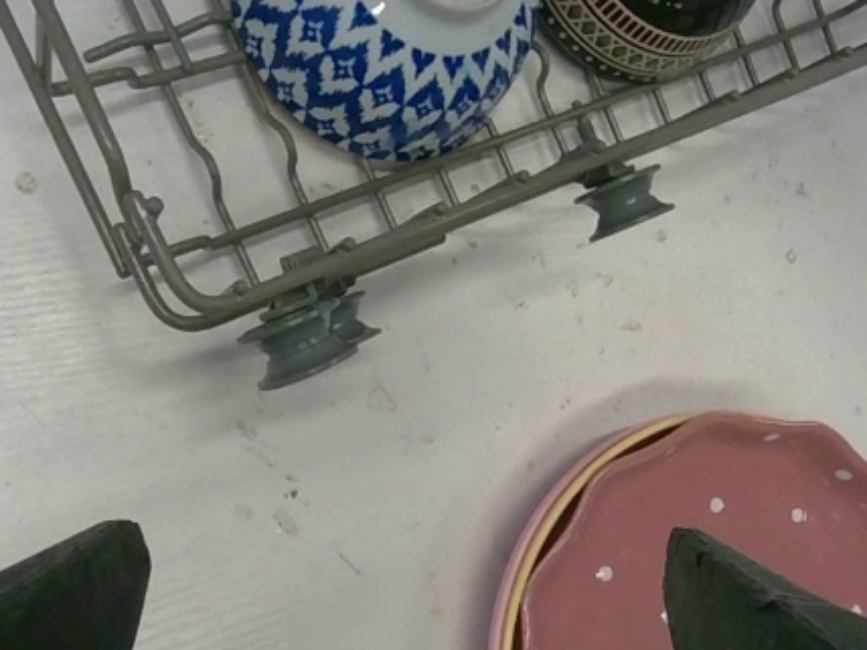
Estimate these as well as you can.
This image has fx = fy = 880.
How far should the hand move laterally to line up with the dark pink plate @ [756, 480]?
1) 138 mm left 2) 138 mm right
2) 138 mm right
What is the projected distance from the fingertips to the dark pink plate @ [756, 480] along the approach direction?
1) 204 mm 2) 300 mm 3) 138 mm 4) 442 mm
3) 138 mm
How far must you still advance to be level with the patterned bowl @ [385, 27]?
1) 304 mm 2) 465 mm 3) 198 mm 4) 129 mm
3) 198 mm
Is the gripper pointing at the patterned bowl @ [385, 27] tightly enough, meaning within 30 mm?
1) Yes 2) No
1) Yes
